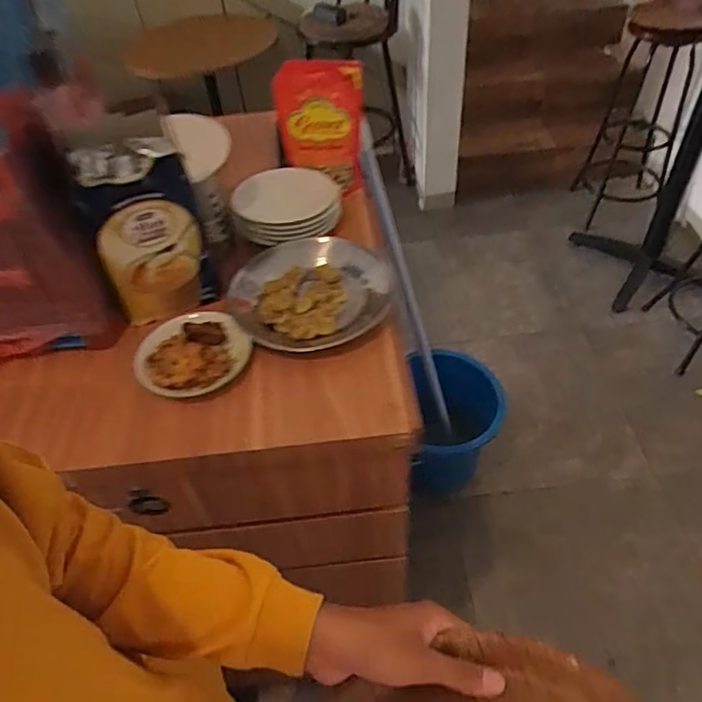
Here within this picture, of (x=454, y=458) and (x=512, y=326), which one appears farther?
(x=512, y=326)

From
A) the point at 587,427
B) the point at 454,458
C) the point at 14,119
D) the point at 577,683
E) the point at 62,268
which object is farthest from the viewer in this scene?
the point at 587,427

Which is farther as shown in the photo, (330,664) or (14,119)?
(14,119)

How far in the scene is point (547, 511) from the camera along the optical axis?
160.1 centimetres

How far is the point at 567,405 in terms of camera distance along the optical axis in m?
1.853

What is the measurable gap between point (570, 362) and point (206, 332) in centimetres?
156.6

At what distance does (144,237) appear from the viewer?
68.1 centimetres

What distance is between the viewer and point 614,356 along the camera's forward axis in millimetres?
1961

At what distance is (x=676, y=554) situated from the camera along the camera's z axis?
1.461 metres

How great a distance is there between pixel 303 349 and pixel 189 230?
19.7cm

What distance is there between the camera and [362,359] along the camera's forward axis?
68.0 centimetres

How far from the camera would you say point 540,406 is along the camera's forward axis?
1864mm

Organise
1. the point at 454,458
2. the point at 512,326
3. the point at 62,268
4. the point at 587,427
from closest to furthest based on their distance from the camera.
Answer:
the point at 62,268 → the point at 454,458 → the point at 587,427 → the point at 512,326

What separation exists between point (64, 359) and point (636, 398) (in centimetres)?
169.9

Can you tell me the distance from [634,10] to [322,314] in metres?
1.838

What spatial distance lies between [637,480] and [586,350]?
1.715ft

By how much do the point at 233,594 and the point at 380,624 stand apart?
11.1cm

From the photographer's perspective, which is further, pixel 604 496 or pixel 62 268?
pixel 604 496

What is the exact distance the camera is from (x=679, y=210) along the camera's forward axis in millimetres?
2044

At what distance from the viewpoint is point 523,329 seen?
6.741ft

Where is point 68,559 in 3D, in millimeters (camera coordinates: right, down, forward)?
(-201, 149, 411)

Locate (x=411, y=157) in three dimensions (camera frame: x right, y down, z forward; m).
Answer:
(0.284, -0.914, 2.714)

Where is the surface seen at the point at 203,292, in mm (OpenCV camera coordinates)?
(-195, -78, 763)
